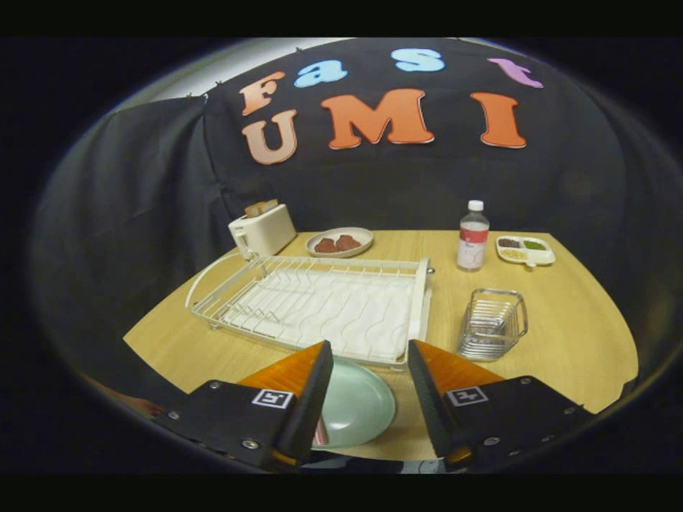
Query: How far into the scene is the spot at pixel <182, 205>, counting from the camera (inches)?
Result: 34.8in
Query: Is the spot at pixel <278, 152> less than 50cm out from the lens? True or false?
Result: false
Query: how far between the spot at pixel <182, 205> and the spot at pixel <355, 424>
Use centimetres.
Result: 113.3cm
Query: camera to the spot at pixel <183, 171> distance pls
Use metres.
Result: 0.829m
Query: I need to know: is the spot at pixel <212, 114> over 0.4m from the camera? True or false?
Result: true
